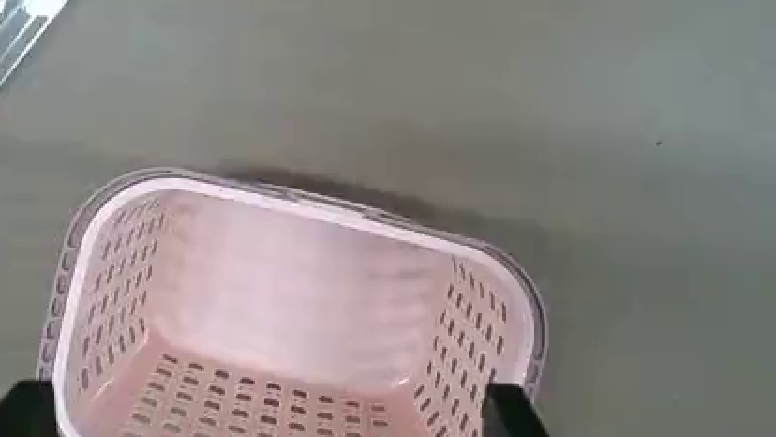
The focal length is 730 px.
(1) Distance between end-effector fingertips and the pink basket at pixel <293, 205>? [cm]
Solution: Around 28.6 cm
